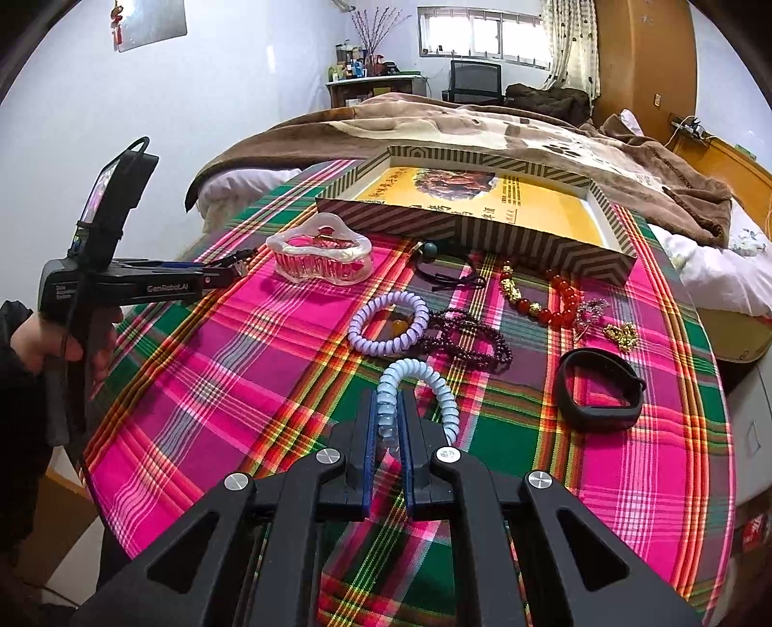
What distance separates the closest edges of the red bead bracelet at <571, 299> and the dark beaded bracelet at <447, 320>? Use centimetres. 3.3
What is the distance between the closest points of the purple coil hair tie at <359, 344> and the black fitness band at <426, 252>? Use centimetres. 3.1
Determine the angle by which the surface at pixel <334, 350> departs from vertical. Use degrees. 90
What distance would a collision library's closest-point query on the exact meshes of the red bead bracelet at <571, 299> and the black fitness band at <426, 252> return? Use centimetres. 1.3
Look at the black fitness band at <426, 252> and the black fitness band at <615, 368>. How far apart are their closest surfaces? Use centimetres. 9.0
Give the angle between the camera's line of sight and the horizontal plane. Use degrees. 46
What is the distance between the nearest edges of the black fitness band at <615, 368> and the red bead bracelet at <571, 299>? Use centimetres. 3.5
